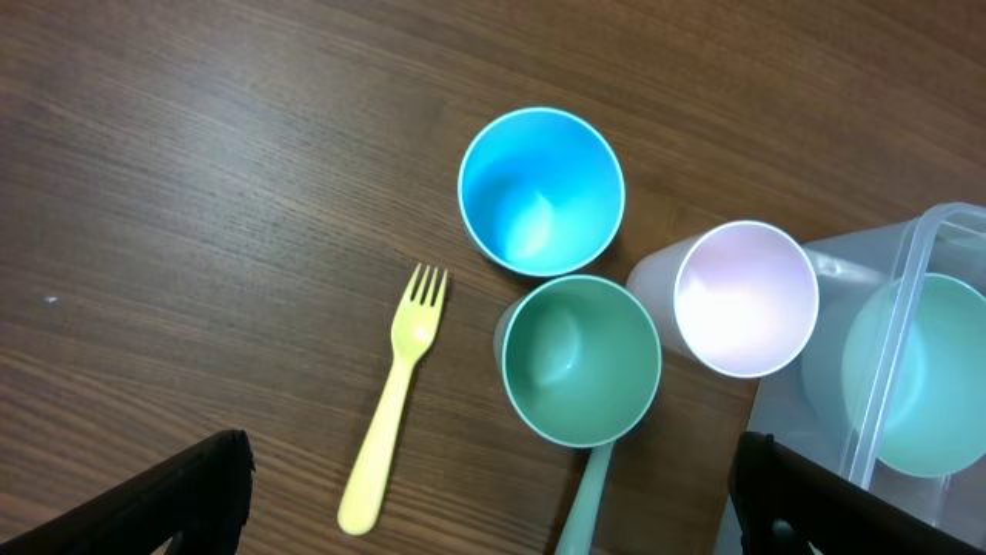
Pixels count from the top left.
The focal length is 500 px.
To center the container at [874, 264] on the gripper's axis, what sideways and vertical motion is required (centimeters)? right: 20.1 cm and down: 3.6 cm
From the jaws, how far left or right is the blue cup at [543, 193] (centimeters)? right: 3.0 cm
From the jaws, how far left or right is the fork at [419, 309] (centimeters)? left: 4.3 cm
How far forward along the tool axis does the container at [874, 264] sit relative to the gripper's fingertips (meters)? around 0.168 m
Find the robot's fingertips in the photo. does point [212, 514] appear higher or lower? lower
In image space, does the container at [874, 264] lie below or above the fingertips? above
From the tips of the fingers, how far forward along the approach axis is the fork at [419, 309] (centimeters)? around 18.7 cm
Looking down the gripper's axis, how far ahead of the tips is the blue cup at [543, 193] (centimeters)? around 22.6 cm
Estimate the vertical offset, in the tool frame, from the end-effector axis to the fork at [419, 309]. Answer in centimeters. down: 7.4 cm
